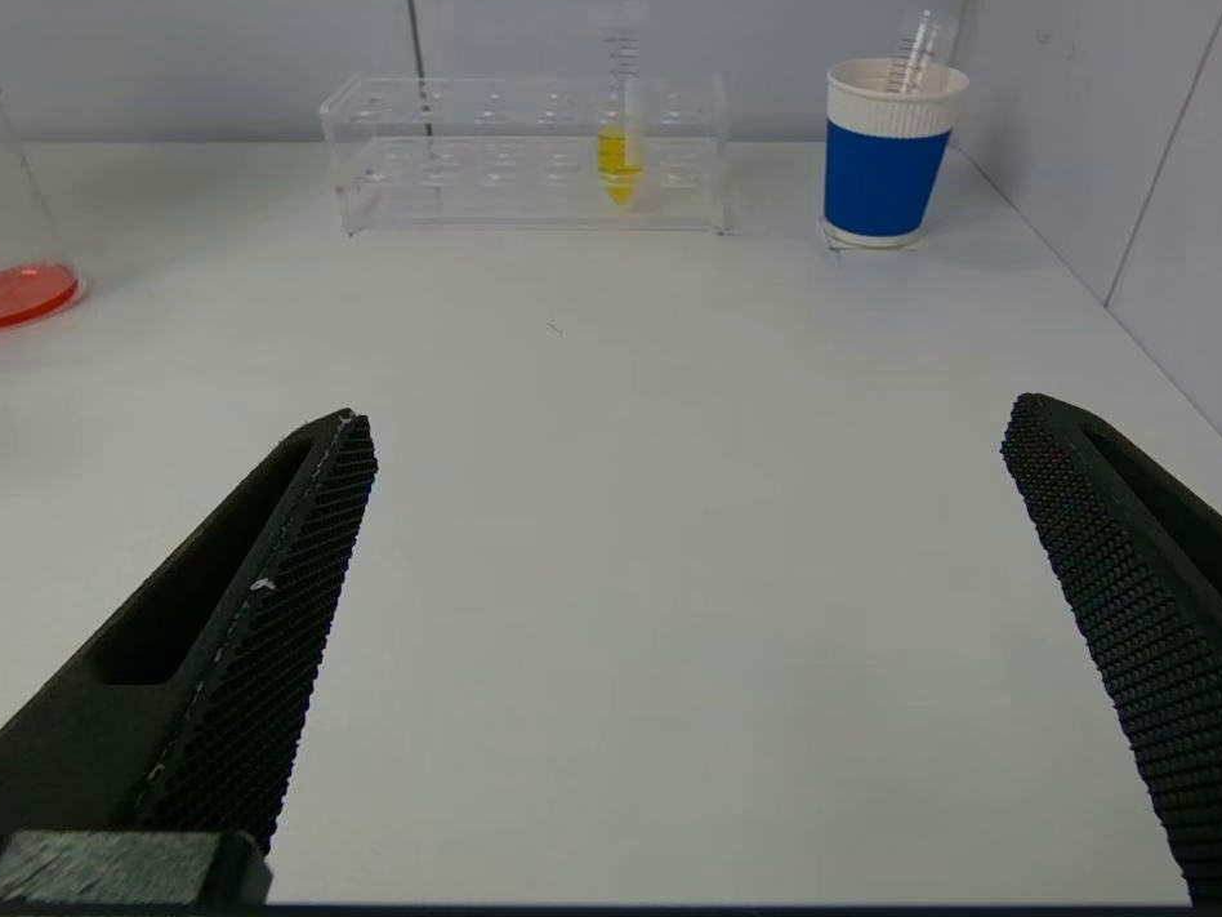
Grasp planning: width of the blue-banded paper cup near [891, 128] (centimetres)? Looks like 6.3 cm.
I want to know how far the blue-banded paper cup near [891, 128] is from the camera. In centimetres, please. 45.0 cm.
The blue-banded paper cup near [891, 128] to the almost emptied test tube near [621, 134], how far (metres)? I'd say 0.152 m.
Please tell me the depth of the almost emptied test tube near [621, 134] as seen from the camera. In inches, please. About 19.4 in.
